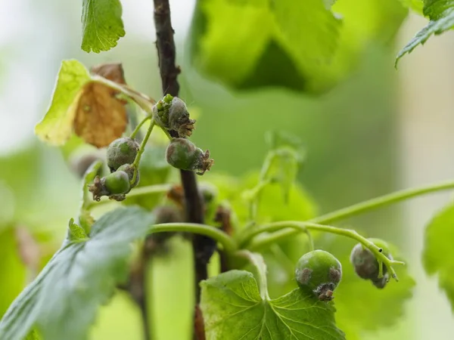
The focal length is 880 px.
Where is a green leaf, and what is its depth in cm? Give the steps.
Location: (63, 103)
Edge pixels: (49, 143), (78, 61)
Size in the image = √((78 - 49)² + (143 - 61)²) = 87 px
True size ≈ 1.9 cm
Depth = focal length × true size / size in the image = 880 × 1.9 / 87 = 19.2 cm
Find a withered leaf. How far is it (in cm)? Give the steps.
Location: (99, 115)
Edge pixels: (96, 81), (103, 146)
Size in the image = √((103 - 96)² + (146 - 81)²) = 65 px
True size ≈ 1.5 cm
Depth = focal length × true size / size in the image = 880 × 1.5 / 65 = 20.3 cm
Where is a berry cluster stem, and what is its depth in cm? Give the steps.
Location: (326, 230)
Edge pixels: (250, 231), (403, 263)
Size in the image = √((403 - 250)² + (263 - 231)²) = 156 px
True size ≈ 3.2 cm
Depth = focal length × true size / size in the image = 880 × 3.2 / 156 = 18.1 cm
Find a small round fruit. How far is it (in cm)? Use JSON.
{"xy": [318, 273], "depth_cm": 16.6}
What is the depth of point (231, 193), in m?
0.237
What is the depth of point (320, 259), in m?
0.166
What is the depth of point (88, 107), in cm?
20.0
